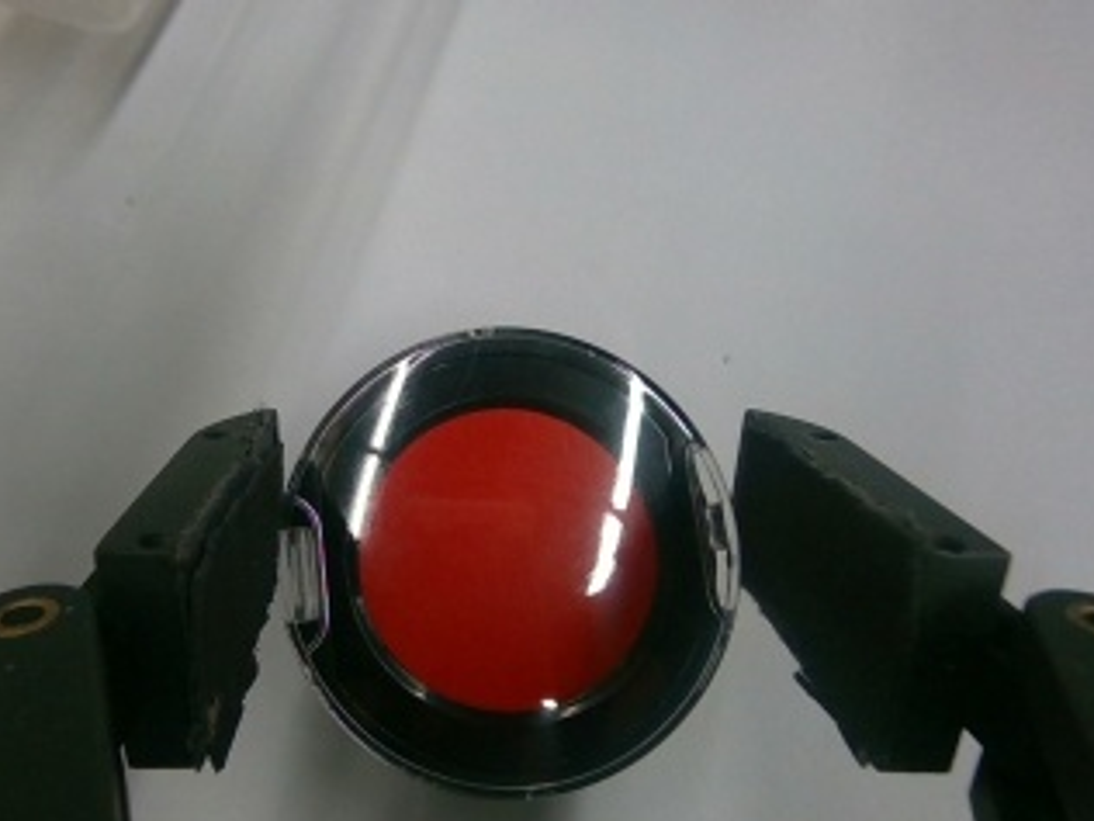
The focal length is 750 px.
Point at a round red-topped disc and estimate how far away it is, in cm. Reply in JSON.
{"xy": [496, 562], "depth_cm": 8.7}
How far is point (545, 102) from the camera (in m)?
0.175
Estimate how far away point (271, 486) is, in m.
0.091
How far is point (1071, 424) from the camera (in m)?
0.156
